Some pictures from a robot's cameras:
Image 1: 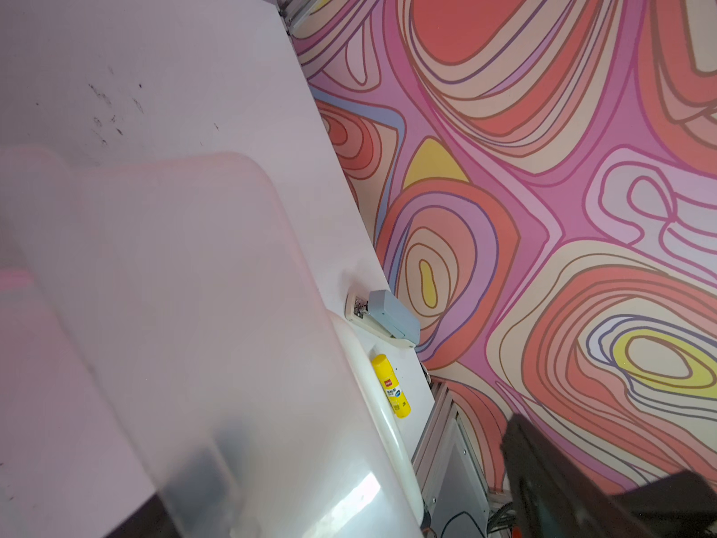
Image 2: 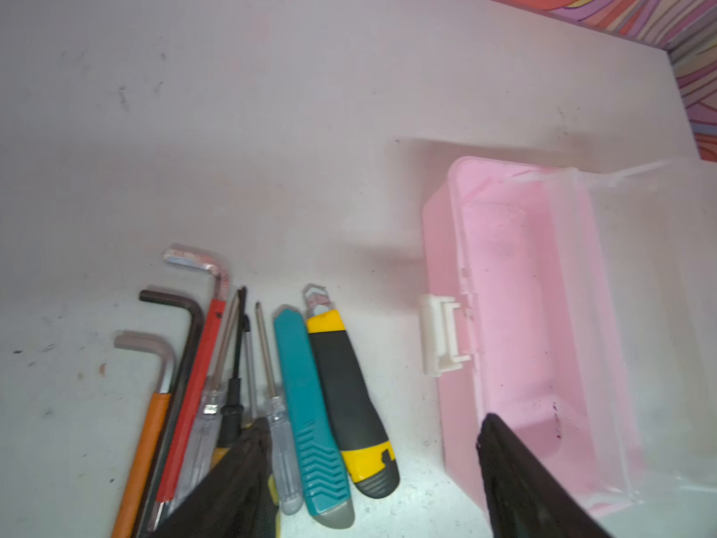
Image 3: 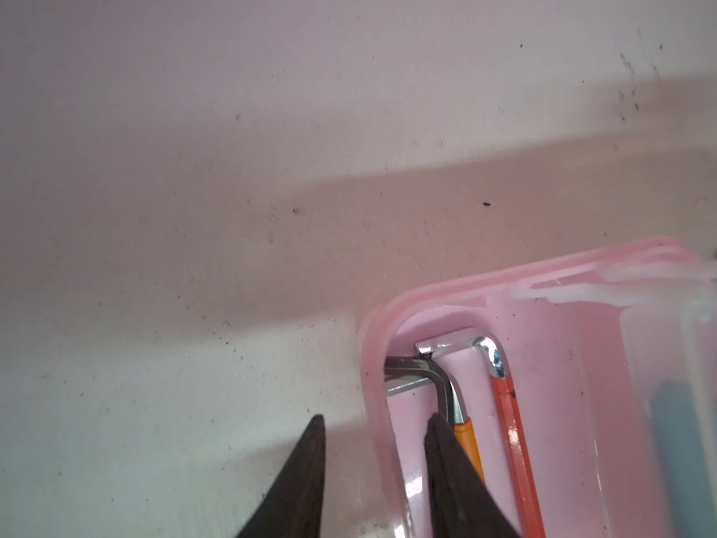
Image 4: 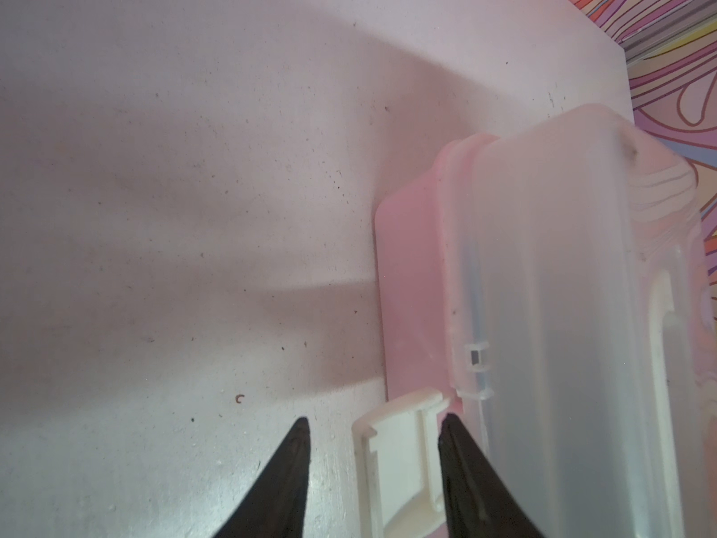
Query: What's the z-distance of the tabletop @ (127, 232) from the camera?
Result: The tabletop @ (127, 232) has a depth from the camera of 13.6 cm.
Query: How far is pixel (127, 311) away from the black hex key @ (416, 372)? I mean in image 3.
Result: The vector from pixel (127, 311) to the black hex key @ (416, 372) has a length of 14.8 cm.
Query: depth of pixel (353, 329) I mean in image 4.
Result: Pixel (353, 329) appears at a camera distance of 18.8 cm.
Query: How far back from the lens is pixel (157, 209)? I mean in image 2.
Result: From where the picture was taken, pixel (157, 209) is about 24.8 cm away.
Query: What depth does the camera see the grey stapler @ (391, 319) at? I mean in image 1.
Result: Measured from the camera, the grey stapler @ (391, 319) is 43.3 cm away.
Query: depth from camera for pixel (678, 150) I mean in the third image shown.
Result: Pixel (678, 150) is at a depth of 21.2 cm.
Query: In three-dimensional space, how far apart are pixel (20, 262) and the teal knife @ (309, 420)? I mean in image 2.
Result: As the crow flies, pixel (20, 262) to the teal knife @ (309, 420) is 22.7 cm.
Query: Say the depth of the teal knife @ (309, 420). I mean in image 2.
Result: The teal knife @ (309, 420) is at a depth of 23.6 cm.
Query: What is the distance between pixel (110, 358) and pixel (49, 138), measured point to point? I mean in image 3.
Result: Pixel (49, 138) lies at a distance from pixel (110, 358) of about 10.3 cm.
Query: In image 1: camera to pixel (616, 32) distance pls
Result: The camera's distance to pixel (616, 32) comes out to 33.4 cm.
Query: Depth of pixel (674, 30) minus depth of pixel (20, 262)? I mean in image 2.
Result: How much farther pixel (674, 30) is than pixel (20, 262) from the camera: 28.9 cm.
